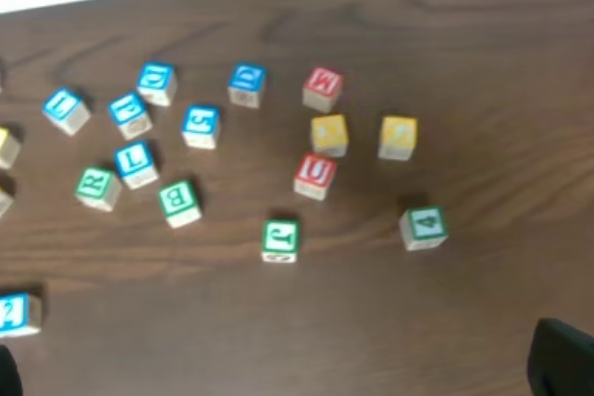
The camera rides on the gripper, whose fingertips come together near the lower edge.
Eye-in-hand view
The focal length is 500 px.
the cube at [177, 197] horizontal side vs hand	left
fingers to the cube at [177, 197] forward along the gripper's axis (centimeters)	34.7
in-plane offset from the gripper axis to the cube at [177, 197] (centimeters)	left: 7.8 / down: 12.2
